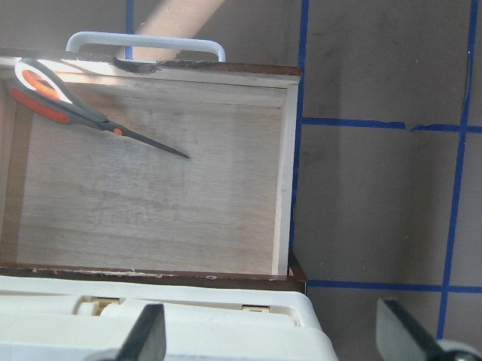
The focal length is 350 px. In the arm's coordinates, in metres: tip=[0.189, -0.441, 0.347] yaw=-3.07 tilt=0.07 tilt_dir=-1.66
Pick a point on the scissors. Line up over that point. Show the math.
Scissors: at (39, 89)
Spot straight below the gripper: (253, 227)
Error right in the picture ≈ -0.211 m
Error up in the picture ≈ 0.147 m
Picture right, in the arm's axes = (cos(yaw), sin(yaw)) = (cos(-3.07), sin(-3.07)) = (-0.997, -0.072)
Picture up, in the arm's axes = (-sin(yaw), cos(yaw)) = (0.072, -0.997)
Move = error right * picture right + error up * picture up = -0.211 * (-0.997, -0.072) + 0.147 * (0.072, -0.997) = (0.221, -0.131) m
Target = tip + move = (0.189, -0.441) + (0.221, -0.131) = (0.410, -0.572) m
Distance to move = sqrt(0.221^2 + (-0.131)^2) = 0.257 m
Lined up already (within 0.02 m)? 0.257 >= 0.02, so no
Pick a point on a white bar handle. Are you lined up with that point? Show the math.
White bar handle: at (80, 37)
Spot straight below the gripper: (253, 227)
Error right in the picture ≈ -0.174 m
Error up in the picture ≈ 0.203 m
Picture right, in the arm's axes = (cos(yaw), sin(yaw)) = (cos(-3.07), sin(-3.07)) = (-0.997, -0.072)
Picture up, in the arm's axes = (-sin(yaw), cos(yaw)) = (0.072, -0.997)
Move = error right * picture right + error up * picture up = -0.174 * (-0.997, -0.072) + 0.203 * (0.072, -0.997) = (0.188, -0.190) m
Target = tip + move = (0.189, -0.441) + (0.188, -0.190) = (0.377, -0.631) m
Distance to move = sqrt(0.188^2 + (-0.190)^2) = 0.267 m
Lined up (within 0.02 m)? 0.267 >= 0.02, so no
